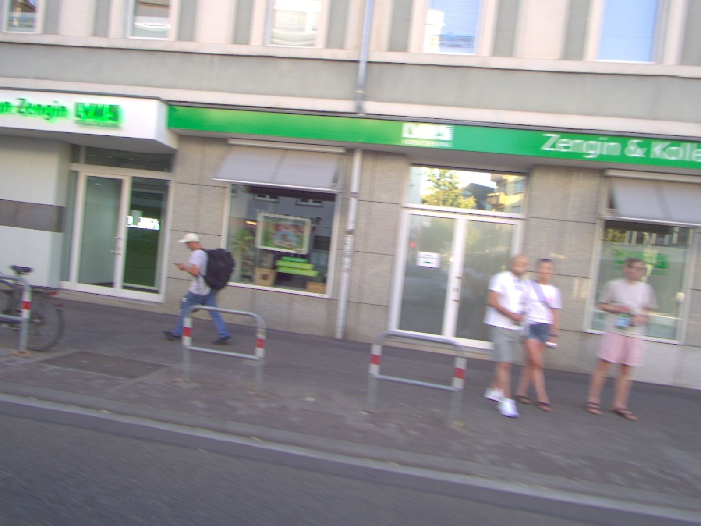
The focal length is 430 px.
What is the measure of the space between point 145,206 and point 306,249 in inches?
184

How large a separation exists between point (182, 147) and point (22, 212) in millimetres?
3708

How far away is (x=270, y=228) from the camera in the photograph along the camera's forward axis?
859 cm

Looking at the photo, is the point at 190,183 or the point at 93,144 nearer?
the point at 190,183

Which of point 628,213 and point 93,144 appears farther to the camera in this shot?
point 93,144

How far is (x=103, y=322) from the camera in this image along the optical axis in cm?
707

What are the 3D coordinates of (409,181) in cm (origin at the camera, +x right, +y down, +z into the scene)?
(108, -142, 787)

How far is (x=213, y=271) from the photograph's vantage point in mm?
6294

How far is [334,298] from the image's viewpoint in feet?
25.3

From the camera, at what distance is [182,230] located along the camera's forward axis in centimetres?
828

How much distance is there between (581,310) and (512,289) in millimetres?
2744

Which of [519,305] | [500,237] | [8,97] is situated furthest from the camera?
[8,97]

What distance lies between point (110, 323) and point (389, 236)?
15.7 ft

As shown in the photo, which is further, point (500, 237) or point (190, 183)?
point (190, 183)

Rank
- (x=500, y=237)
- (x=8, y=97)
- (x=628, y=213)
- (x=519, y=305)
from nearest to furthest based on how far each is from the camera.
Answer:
(x=519, y=305) → (x=628, y=213) → (x=500, y=237) → (x=8, y=97)

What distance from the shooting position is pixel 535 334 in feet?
16.9

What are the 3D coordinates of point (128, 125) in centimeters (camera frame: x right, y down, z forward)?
(-387, -230, 772)

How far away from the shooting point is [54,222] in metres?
8.90

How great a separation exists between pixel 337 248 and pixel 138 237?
5.53 m

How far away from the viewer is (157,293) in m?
10.1

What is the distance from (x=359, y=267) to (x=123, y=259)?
16.0 feet

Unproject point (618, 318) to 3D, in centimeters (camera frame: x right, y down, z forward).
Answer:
(320, 64, 503)

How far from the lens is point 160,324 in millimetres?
7286
